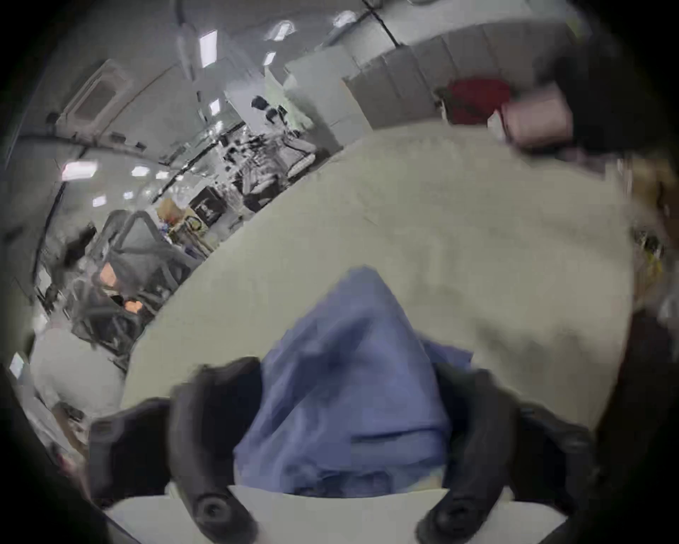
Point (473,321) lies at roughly 15.3 centimeters from the camera.
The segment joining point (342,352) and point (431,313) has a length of 13.1 centimeters.
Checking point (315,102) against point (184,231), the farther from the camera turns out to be point (315,102).
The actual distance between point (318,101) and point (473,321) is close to 322.5 centimeters.
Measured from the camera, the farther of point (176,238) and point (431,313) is point (176,238).
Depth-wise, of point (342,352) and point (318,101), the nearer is point (342,352).
